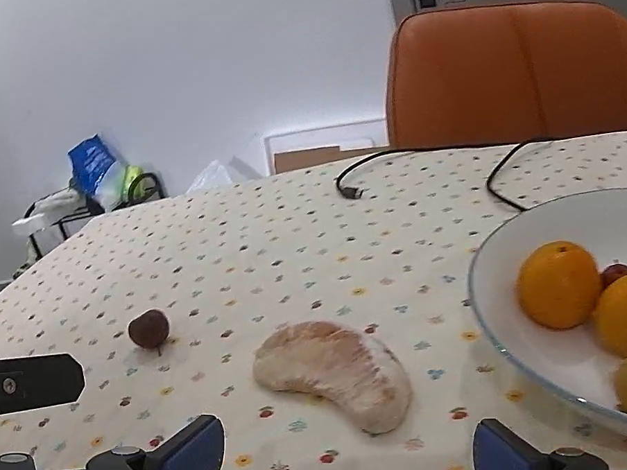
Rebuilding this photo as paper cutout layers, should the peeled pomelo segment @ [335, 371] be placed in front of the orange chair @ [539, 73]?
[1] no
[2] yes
2
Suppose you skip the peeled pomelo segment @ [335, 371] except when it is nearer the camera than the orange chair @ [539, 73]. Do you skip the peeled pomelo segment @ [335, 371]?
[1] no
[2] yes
1
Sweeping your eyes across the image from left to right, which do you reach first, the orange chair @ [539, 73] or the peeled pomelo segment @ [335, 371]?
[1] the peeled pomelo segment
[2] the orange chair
1
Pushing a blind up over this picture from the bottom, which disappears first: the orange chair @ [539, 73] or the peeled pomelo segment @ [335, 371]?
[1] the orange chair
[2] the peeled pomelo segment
2
